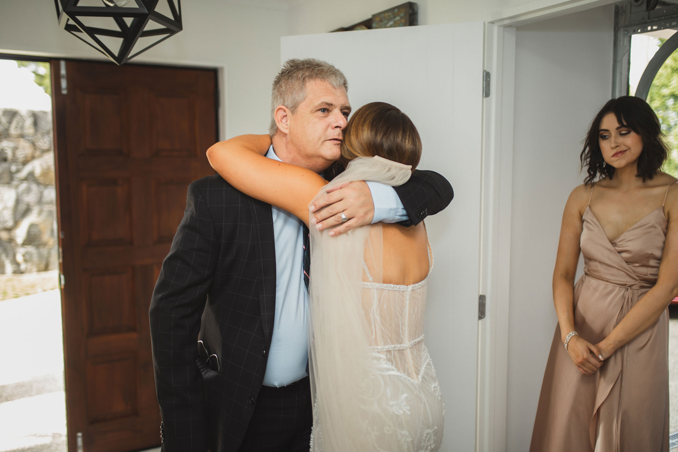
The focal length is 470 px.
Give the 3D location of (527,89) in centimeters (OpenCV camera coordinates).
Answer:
(93, -67, 231)

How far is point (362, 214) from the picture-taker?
1.14m

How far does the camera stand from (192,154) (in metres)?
3.28

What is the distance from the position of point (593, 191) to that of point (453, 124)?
69cm

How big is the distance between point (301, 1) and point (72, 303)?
259 cm

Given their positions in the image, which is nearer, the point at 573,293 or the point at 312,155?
the point at 312,155

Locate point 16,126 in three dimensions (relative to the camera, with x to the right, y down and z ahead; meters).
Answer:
(-3.50, -1.08, 5.06)

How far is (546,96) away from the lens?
2.41 metres

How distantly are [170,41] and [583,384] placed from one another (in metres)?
3.06

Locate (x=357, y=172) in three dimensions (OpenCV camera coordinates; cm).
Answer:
(5, -13, 117)

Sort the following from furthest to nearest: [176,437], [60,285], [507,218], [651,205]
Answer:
[60,285]
[507,218]
[651,205]
[176,437]

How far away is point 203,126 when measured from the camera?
10.8 feet

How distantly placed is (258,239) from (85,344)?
2.41 metres

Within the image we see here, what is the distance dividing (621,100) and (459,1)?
2.82 feet

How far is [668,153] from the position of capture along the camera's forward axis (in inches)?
84.5

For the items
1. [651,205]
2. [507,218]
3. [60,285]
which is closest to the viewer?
[651,205]

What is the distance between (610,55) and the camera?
262 cm

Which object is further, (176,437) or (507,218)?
(507,218)

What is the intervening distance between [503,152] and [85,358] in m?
2.85

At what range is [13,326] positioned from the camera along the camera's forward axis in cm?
513

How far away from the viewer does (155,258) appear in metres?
3.20

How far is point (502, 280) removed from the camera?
2240mm
